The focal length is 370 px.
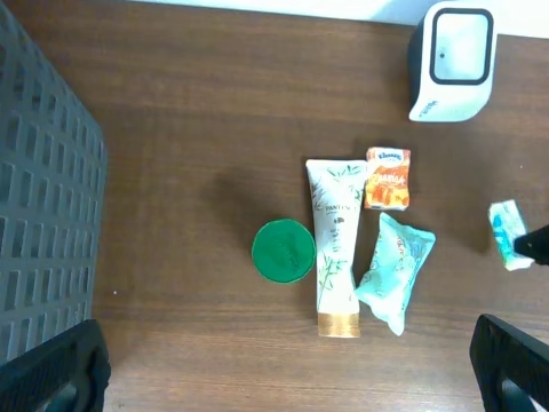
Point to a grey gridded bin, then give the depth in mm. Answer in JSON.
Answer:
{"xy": [4, 218], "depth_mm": 265}

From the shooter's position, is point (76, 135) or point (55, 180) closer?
point (55, 180)

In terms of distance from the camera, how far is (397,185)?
0.452 metres

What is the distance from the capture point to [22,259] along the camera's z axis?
0.291 metres

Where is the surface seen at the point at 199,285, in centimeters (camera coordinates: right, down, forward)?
(-9.1, 9.7, 45.7)

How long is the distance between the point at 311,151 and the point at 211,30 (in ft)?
0.710

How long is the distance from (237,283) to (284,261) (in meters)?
0.103

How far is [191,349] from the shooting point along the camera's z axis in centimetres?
44.6

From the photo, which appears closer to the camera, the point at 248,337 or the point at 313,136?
the point at 248,337

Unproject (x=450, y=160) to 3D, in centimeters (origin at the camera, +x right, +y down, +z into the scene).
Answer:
(23.5, -6.1, 48.5)

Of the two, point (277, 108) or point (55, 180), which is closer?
point (55, 180)

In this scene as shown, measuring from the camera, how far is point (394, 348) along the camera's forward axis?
17.66 inches

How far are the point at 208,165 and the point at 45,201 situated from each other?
198 millimetres

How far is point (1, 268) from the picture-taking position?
267 mm

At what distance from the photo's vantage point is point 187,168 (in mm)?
479

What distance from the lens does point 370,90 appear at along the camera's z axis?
49.8 centimetres

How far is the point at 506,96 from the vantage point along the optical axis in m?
0.500

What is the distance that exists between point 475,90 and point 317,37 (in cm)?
21.9
